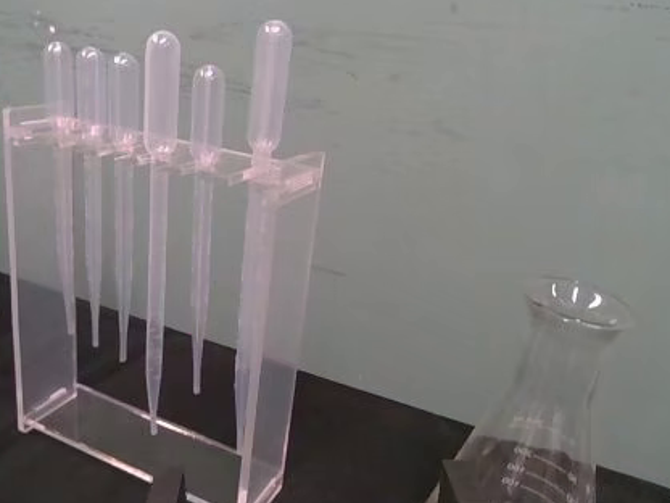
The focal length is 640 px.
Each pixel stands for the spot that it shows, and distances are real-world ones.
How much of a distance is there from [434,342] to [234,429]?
359mm

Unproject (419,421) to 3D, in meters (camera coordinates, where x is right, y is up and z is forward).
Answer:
(0.055, -0.113, 0.424)

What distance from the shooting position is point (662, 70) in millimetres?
565

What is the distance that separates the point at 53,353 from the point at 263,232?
0.575 ft

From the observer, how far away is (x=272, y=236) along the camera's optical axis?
0.863ft

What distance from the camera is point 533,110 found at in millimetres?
609

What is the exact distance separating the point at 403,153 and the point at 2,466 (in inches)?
18.56

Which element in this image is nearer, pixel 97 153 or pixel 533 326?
pixel 533 326

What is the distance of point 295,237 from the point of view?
0.927 ft

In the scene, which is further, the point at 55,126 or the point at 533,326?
the point at 55,126

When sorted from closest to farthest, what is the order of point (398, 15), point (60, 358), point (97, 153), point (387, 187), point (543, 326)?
1. point (543, 326)
2. point (97, 153)
3. point (60, 358)
4. point (398, 15)
5. point (387, 187)

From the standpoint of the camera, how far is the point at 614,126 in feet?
1.93

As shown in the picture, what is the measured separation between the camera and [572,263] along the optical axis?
0.63m

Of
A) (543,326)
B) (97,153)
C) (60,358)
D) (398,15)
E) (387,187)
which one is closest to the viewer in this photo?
(543,326)

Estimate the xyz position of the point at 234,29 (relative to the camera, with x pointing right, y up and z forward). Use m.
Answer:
(-0.111, 0.243, 0.691)

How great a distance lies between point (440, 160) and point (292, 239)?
0.40 metres

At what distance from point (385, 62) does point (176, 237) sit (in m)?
0.29

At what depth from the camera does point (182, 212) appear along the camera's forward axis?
2.262ft

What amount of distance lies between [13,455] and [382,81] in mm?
481

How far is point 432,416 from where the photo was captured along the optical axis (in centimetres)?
43.3

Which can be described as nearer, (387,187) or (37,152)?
(37,152)

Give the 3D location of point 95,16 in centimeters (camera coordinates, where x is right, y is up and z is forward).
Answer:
(-29.0, 28.5, 74.9)

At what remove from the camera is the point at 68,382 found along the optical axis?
382 mm
